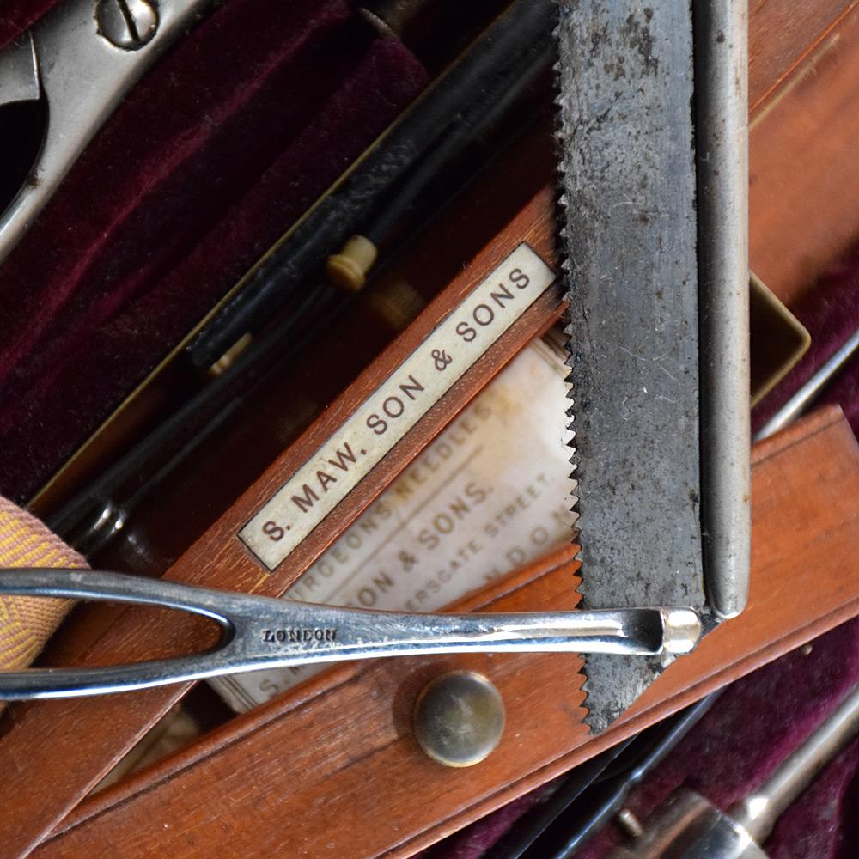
Operator: distance camera the cream colored paper at pixel 450,511
A rough figure will do. Don't use digits.
Robot: seventeen centimetres
